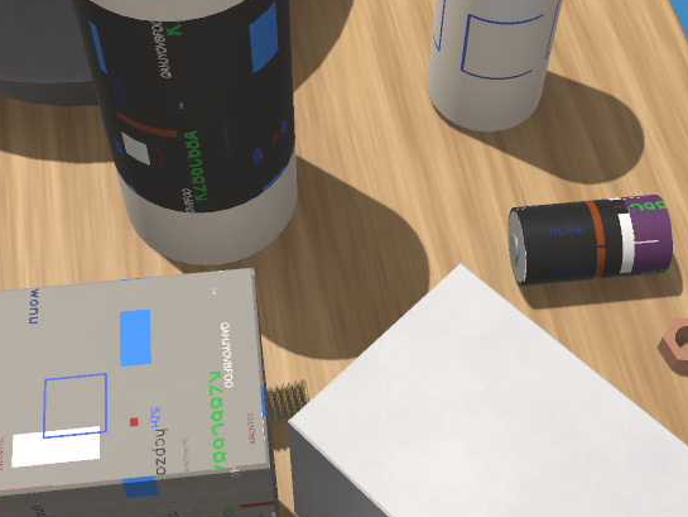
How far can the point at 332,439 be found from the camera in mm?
376

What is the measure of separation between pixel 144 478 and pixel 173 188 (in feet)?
0.651

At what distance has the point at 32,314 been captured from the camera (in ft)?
0.991

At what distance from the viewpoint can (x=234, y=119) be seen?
16.96 inches

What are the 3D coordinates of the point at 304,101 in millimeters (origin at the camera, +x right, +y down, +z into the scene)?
(-18, -73, 556)

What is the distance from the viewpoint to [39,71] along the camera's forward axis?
1.833 ft

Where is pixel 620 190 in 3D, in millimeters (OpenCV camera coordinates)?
(123, -30, 531)

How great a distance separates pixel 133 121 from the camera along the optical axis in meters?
0.433

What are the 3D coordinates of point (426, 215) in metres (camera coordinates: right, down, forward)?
(0.036, -0.019, 0.523)

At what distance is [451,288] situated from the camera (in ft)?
1.329

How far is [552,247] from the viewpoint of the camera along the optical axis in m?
0.479

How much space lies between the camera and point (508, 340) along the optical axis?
0.395 metres

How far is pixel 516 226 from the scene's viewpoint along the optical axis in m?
0.490
